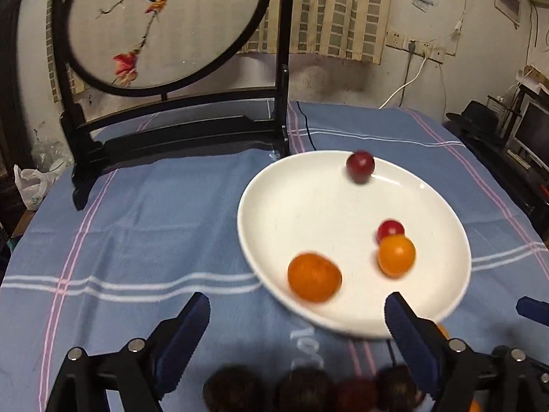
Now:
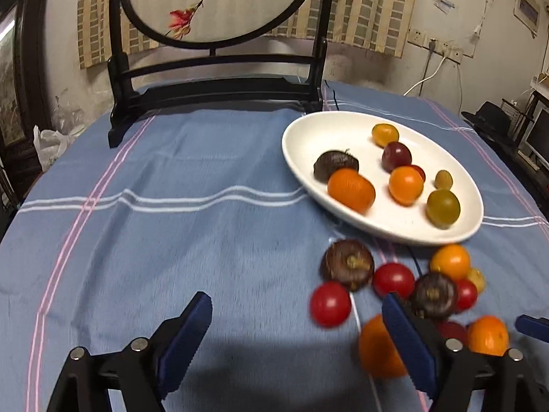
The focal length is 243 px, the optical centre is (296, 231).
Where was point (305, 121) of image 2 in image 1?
[265, 177]
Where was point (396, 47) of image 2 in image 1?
[374, 53]
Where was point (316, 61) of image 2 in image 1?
[279, 94]
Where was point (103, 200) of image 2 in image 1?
[73, 283]
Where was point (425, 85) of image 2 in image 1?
[407, 90]
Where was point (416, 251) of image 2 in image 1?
hidden
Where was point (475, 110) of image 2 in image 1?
[460, 111]
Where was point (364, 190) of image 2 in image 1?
[326, 281]
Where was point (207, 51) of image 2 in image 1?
[158, 96]
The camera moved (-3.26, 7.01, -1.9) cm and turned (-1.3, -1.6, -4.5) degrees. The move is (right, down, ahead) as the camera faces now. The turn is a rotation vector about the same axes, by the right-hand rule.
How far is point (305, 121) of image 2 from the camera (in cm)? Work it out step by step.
Match in image 1: (265, 177)
Lens distortion: too large to triangulate
Depth by eye ≈ 29.9 cm
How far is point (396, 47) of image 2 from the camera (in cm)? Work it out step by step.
Match in image 1: (374, 53)
Lens distortion: too large to triangulate
Depth by eye ≈ 69.9 cm
